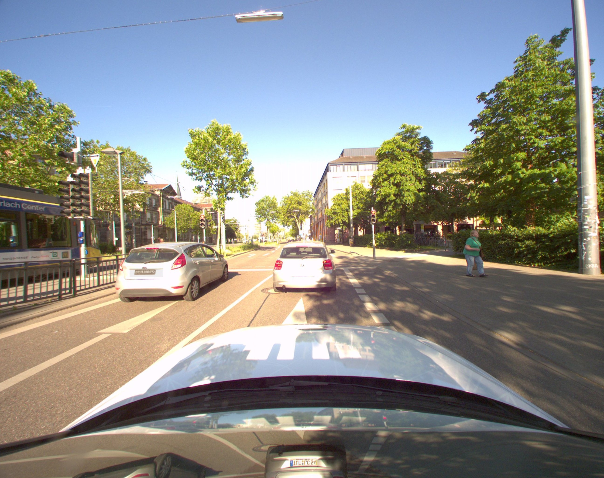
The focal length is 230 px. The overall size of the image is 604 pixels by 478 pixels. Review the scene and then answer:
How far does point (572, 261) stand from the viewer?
8223 millimetres

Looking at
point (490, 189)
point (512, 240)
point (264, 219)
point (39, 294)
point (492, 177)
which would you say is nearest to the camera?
point (39, 294)

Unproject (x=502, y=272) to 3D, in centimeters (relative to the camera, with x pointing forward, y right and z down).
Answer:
(801, 697, 123)

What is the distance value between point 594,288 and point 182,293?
989 centimetres

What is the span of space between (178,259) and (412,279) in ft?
23.2

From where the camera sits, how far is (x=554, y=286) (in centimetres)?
583

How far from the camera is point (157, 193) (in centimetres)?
6567

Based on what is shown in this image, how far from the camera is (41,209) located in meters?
8.48

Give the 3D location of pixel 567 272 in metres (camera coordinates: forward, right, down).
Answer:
(7.43, 8.58, 1.13)

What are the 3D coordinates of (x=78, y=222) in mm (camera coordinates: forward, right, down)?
(10091, -10173, -680)

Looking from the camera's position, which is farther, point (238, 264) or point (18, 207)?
point (238, 264)

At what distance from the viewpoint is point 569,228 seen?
867 cm

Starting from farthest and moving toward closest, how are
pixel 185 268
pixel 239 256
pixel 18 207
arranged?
pixel 239 256 → pixel 18 207 → pixel 185 268

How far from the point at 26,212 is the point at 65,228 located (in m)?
1.51

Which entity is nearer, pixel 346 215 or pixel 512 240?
pixel 512 240

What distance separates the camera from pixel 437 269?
951 cm

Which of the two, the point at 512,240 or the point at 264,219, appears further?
the point at 264,219

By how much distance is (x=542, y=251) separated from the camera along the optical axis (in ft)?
29.2

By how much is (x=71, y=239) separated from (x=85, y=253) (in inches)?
68.5

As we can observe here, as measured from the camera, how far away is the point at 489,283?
651cm

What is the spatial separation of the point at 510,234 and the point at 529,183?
7.88 feet

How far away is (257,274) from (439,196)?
1949cm

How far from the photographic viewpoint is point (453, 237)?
45.0ft
